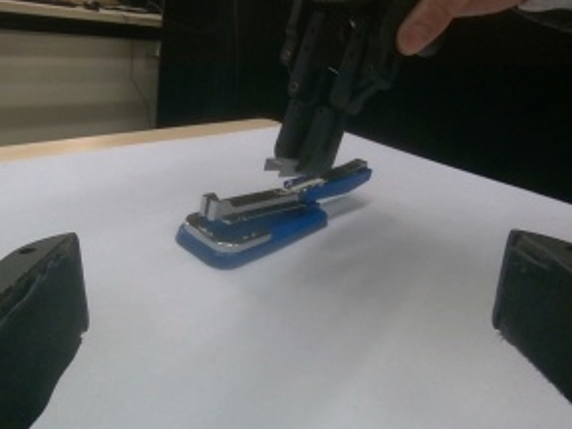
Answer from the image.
1. Say the depth of the blue stapler seen at (263, 225). Write numbers in words.
Thirty-two centimetres
2. I need the actual distance from the surface at (286, 366) to the blue stapler seen at (263, 225), not the on-screen one. Write numbers in words.
Twelve centimetres
3. Please tell me whether the surface at (428, 283) or the surface at (40, 60) is farther from the camera.
The surface at (40, 60)
